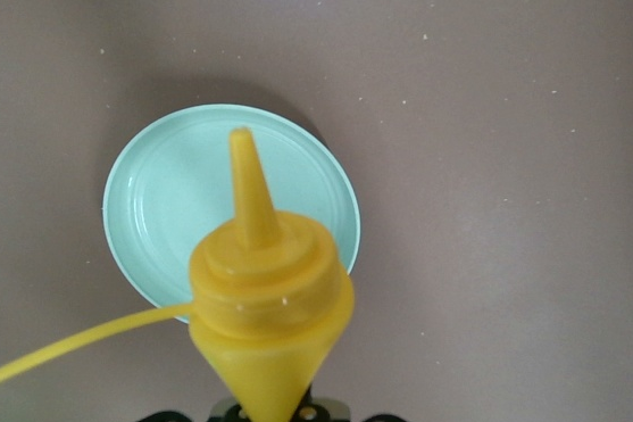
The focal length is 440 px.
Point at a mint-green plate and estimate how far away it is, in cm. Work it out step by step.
Position in the image: (169, 181)
Opposite edges: (104, 221), (346, 174)
Apparent size = √((346 - 104)² + (221 - 174)²) = 247 px
Real size ≈ 19.1 cm
Depth = focal length · real size / apparent size = 440 · 19.1 / 247 = 34.0 cm
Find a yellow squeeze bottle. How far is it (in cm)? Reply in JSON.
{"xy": [269, 312], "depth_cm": 14.1}
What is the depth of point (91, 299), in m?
0.402
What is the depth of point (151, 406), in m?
0.464
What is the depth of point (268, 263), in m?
0.152
